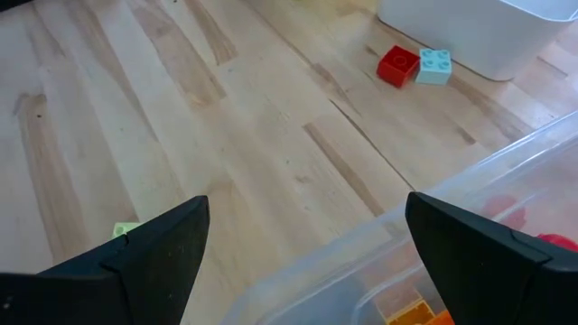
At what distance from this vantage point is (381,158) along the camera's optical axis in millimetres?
282

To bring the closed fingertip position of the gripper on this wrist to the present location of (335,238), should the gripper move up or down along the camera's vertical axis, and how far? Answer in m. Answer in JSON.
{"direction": "down", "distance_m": 0.047}

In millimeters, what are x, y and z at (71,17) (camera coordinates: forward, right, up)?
(406, -301, 200)

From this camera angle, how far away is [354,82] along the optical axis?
32.7 centimetres

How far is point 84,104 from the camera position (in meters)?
0.332

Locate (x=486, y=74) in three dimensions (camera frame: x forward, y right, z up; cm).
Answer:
(31.6, 21.5, 9.4)

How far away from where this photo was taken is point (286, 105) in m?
0.317

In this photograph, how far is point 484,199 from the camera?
259mm

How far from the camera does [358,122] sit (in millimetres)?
303

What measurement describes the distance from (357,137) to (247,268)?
0.525 feet

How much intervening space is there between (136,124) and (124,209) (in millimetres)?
96

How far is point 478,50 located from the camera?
0.993 ft

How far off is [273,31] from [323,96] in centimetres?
12.1

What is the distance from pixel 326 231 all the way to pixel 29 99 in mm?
369

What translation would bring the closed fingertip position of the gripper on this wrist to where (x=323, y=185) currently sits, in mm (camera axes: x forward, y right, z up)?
(164, 23, -4)

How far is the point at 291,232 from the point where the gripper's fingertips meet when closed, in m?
0.151

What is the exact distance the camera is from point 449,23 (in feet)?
1.001

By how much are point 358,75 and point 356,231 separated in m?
0.177

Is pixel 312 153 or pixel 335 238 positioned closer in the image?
pixel 335 238

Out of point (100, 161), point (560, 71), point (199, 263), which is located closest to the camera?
point (199, 263)

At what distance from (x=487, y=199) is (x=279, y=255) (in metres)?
0.190

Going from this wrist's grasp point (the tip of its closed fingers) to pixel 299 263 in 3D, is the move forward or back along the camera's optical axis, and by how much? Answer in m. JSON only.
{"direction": "forward", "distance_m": 0.133}

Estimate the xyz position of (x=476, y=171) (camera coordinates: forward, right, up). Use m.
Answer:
(0.272, 0.175, -0.009)

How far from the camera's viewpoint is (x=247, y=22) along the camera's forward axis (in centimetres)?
38.2

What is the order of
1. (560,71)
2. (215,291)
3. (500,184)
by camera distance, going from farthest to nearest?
(560,71)
(500,184)
(215,291)

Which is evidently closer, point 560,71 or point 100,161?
point 100,161
